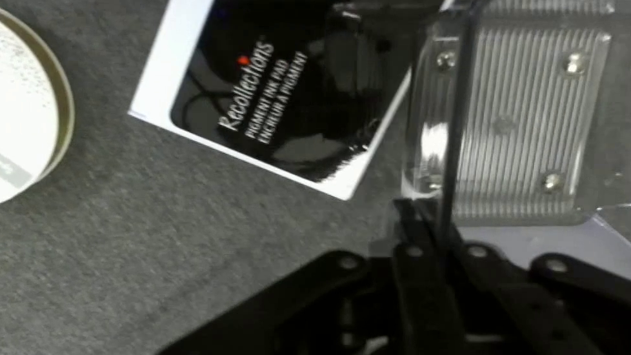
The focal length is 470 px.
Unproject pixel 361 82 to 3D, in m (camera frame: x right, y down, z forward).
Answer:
(0.024, -0.049, 0.245)

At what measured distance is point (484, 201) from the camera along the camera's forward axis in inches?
8.44

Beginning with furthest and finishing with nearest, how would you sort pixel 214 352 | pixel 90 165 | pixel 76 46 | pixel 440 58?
pixel 90 165 → pixel 76 46 → pixel 440 58 → pixel 214 352

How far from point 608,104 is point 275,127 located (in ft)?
0.512

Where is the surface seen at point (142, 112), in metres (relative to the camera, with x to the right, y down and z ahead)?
(-0.089, -0.033, 0.249)

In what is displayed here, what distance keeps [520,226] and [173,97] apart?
0.597 ft

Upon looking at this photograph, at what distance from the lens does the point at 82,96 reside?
246 millimetres

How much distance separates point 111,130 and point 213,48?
7.2 centimetres

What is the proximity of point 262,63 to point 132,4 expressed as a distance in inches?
2.66

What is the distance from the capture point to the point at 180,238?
27.7cm

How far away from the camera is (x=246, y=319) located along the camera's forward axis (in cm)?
9.8

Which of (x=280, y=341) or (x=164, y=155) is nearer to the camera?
(x=280, y=341)

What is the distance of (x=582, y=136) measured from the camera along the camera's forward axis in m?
0.207

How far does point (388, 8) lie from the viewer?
238 mm

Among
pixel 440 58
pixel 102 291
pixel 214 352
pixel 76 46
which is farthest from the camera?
pixel 102 291

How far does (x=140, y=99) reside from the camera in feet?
0.807

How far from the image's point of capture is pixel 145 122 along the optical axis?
9.97 inches

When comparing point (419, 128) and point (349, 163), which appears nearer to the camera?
point (419, 128)

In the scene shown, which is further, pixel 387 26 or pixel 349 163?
pixel 349 163

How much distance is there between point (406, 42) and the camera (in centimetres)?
24.1

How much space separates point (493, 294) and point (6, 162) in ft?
0.759

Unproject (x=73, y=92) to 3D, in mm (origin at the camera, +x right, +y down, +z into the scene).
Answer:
(-122, -43, 245)

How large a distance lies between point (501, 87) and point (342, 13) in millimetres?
87
